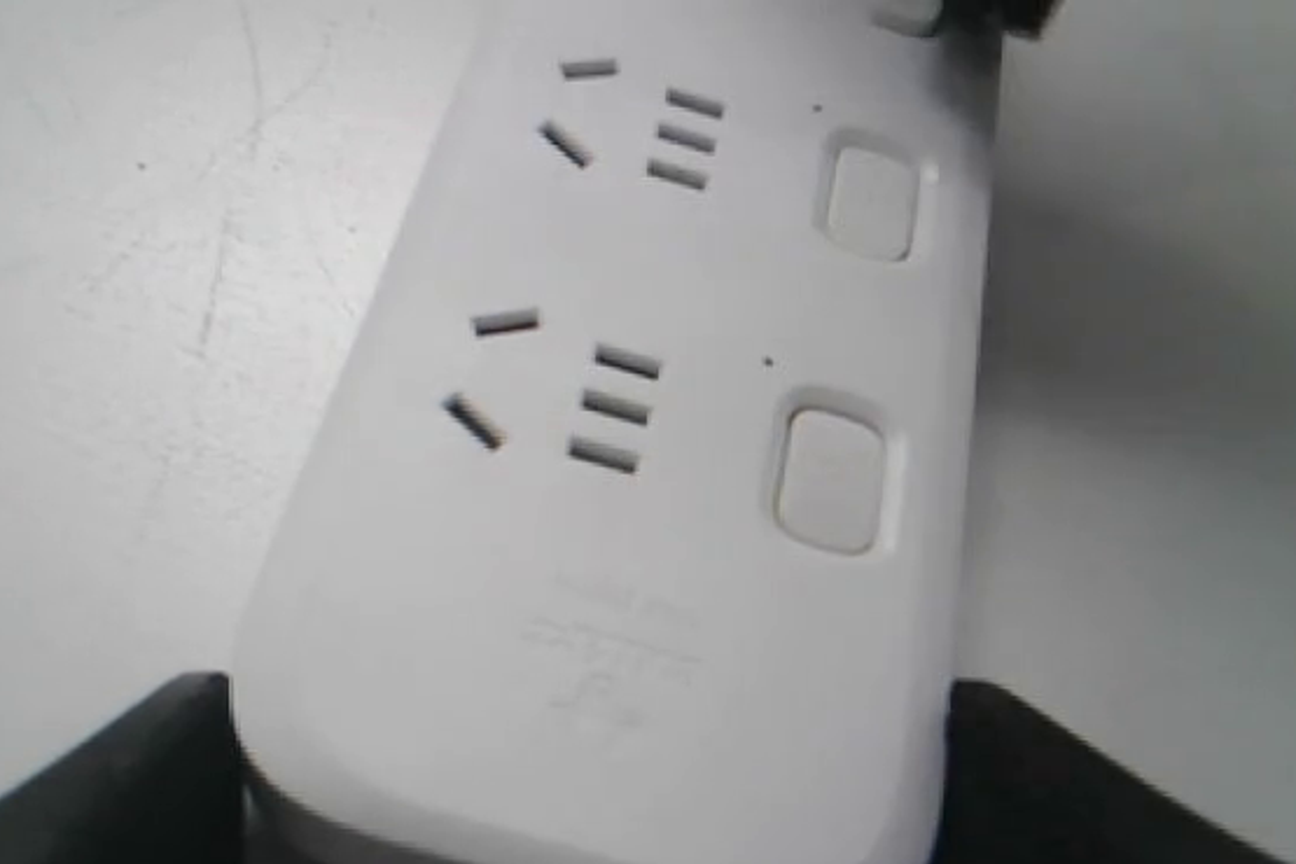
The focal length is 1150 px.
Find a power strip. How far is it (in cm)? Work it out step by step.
Location: (631, 538)
Edges: (316, 445), (963, 499)
Span in the image = sqrt((963 - 316)^2 + (499 - 445)^2) = 649 px
Actual span: about 6.9 cm
Distance from the camera = focal length * actual span / span in the image = 1150 * 6.9 / 649 = 12.2 cm
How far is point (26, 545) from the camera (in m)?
0.133
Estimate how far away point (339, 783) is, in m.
0.100
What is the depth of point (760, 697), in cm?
10.9
